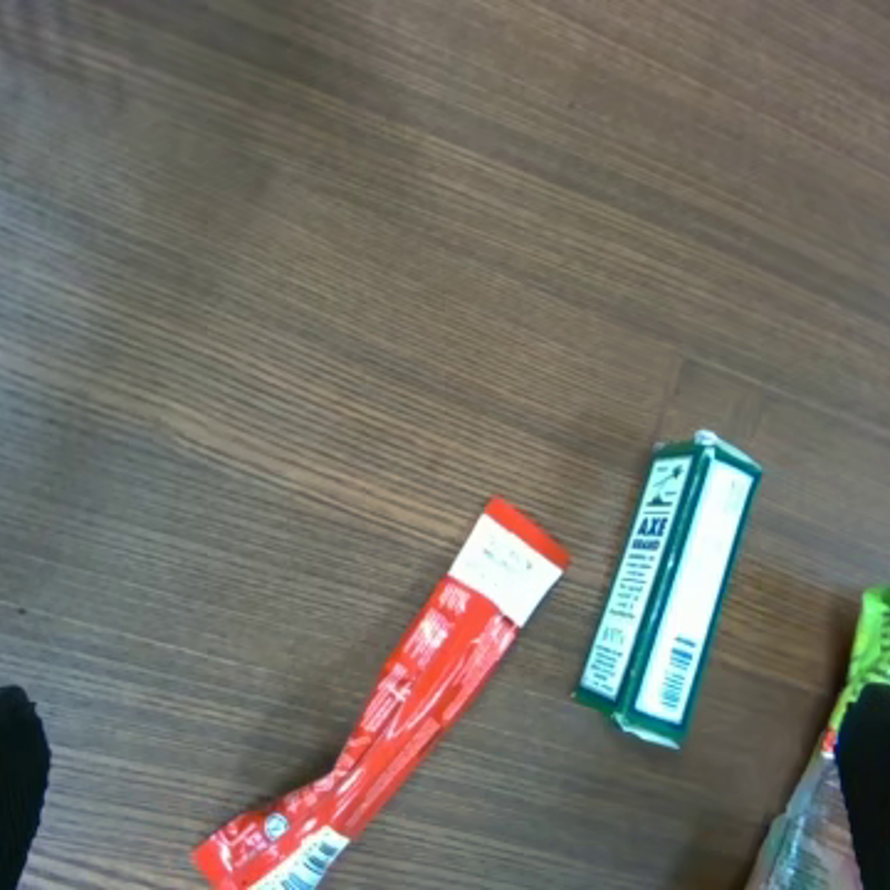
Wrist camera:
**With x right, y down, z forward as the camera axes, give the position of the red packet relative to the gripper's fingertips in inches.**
(-1.9, 3.3, 5.6)

